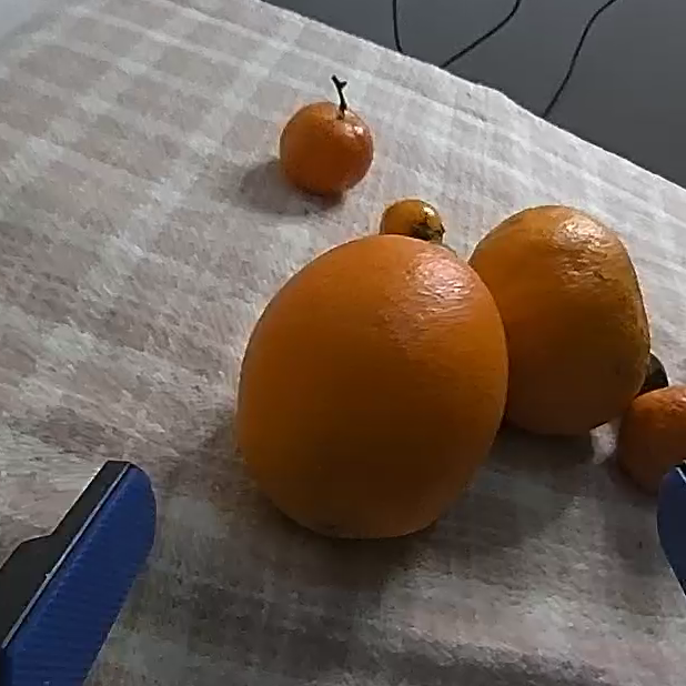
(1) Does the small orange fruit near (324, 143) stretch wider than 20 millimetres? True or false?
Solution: true
